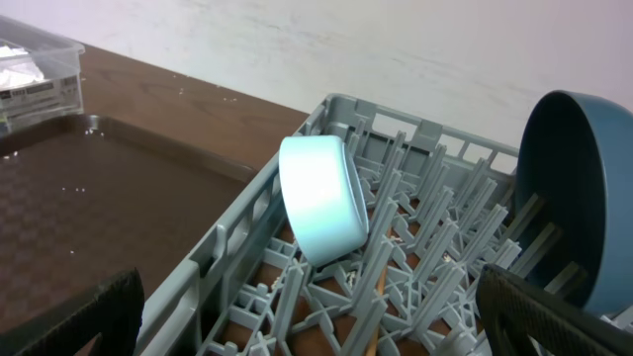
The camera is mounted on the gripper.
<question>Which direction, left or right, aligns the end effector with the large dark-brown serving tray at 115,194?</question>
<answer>Left.</answer>
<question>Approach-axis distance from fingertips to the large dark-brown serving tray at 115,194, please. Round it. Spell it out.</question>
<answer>Twenty-three centimetres.</answer>
